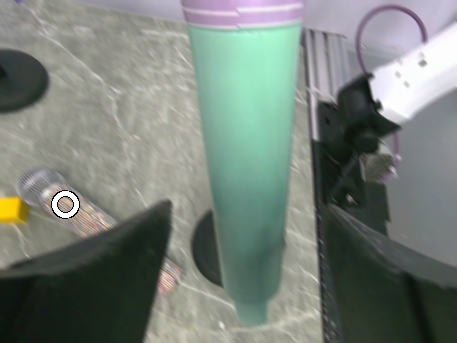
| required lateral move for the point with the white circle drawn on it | Left. |
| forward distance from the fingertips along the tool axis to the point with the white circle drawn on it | 12 centimetres. |
